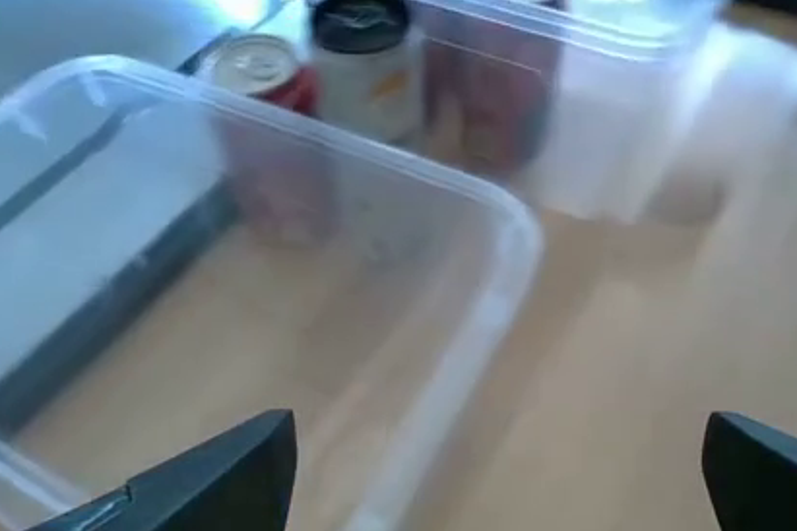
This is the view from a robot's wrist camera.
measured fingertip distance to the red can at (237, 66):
12.0 inches
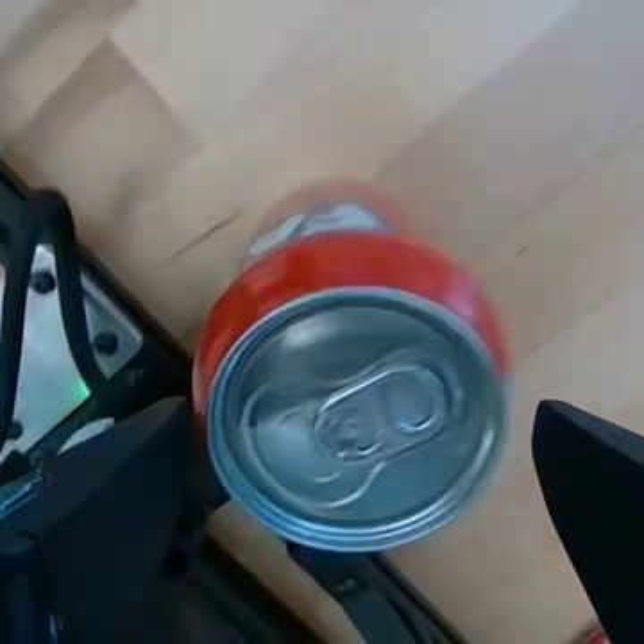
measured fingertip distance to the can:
0.7 inches
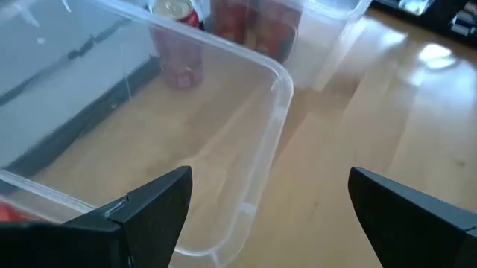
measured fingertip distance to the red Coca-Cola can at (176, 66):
11.3 inches
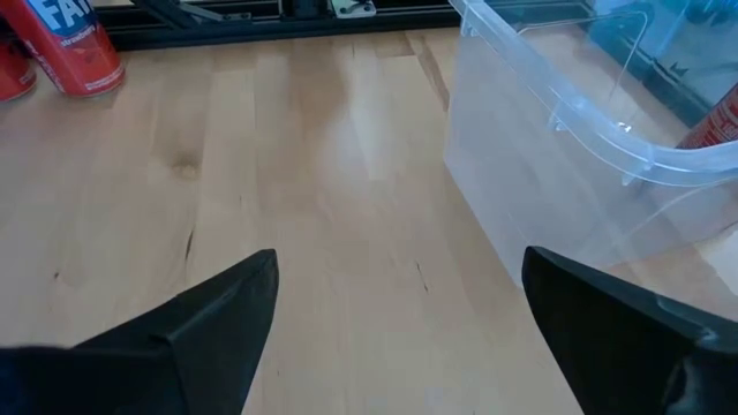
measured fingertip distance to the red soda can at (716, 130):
11.1 inches
